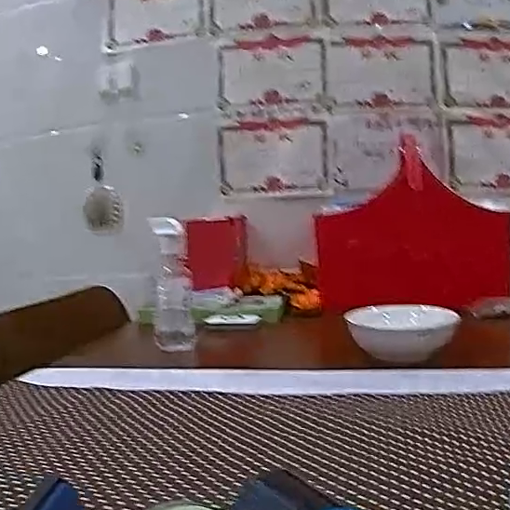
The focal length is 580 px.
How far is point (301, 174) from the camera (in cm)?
135.4
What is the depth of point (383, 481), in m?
0.463
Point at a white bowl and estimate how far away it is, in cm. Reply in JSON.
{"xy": [393, 332], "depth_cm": 79.5}
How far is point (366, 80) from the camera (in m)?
1.295
